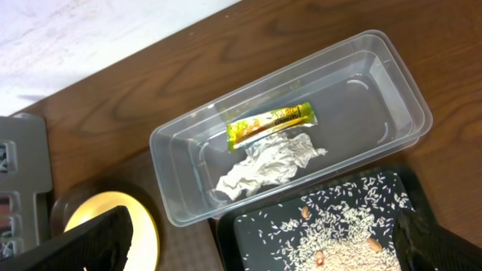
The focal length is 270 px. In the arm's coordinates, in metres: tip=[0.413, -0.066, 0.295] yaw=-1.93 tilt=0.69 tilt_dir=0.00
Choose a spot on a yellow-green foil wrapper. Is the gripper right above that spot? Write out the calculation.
Yellow-green foil wrapper: at (253, 127)
Where the gripper would land: (318, 201)
Offset right in the picture ≈ -0.088 m
Offset up in the picture ≈ 0.106 m
Picture right, in the arm's axes = (cos(yaw), sin(yaw)) = (cos(-1.93), sin(-1.93)) = (-0.352, -0.936)
Picture up, in the arm's axes = (-sin(yaw), cos(yaw)) = (0.936, -0.352)
Move = offset right * picture right + offset up * picture up = -0.088 * (-0.352, -0.936) + 0.106 * (0.936, -0.352) = (0.130, 0.045) m
New position = tip + move = (0.413, -0.066) + (0.130, 0.045) = (0.543, -0.021) m
Length of the move = sqrt(0.130^2 + 0.045^2) = 0.138 m
Lined up (within 0.02 m)? 0.138 >= 0.02, so no
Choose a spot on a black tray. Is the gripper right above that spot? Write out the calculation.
Black tray: at (265, 206)
Where the gripper would land: (318, 201)
Offset right in the picture ≈ -0.077 m
Offset up in the picture ≈ -0.010 m
Picture right, in the arm's axes = (cos(yaw), sin(yaw)) = (cos(-1.93), sin(-1.93)) = (-0.352, -0.936)
Picture up, in the arm's axes = (-sin(yaw), cos(yaw)) = (0.936, -0.352)
Move = offset right * picture right + offset up * picture up = -0.077 * (-0.352, -0.936) + (-0.010) * (0.936, -0.352) = (0.018, 0.076) m
New position = tip + move = (0.413, -0.066) + (0.018, 0.076) = (0.431, 0.010) m
Length of the move = sqrt(0.018^2 + 0.076^2) = 0.078 m
Lined up (within 0.02 m)? 0.078 >= 0.02, so no
